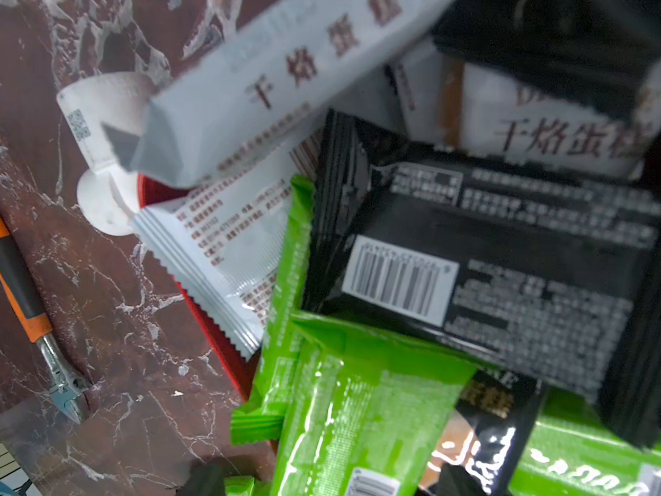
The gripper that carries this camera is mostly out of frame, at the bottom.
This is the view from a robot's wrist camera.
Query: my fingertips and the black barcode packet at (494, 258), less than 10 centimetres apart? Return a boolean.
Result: true
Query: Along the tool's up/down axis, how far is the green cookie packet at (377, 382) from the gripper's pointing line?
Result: up: 2.4 centimetres
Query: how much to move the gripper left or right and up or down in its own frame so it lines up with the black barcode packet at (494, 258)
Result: right: 3.7 centimetres, up: 5.5 centimetres
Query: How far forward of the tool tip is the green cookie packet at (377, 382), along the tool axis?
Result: 1.0 centimetres
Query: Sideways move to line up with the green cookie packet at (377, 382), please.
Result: right: 1.2 centimetres
